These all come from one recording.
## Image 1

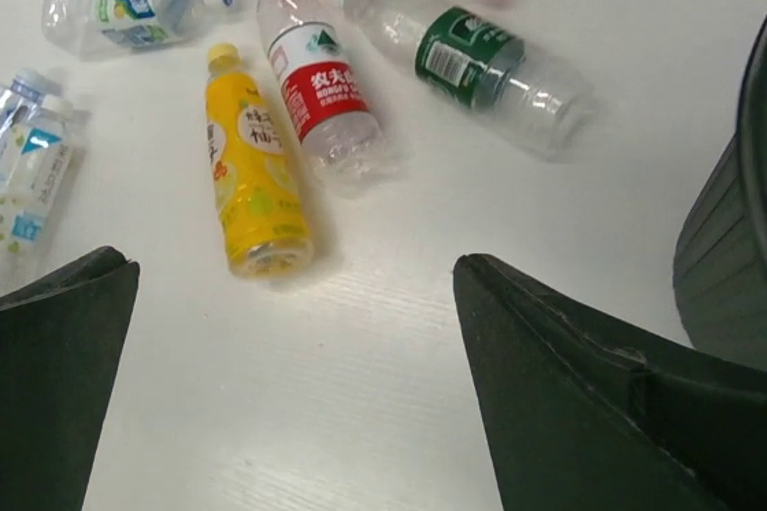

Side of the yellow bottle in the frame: left.
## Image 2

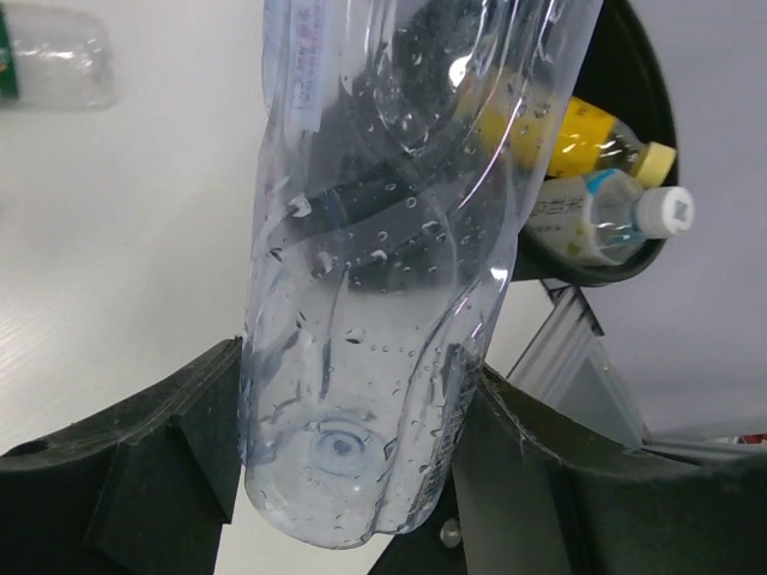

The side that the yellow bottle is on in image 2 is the right.
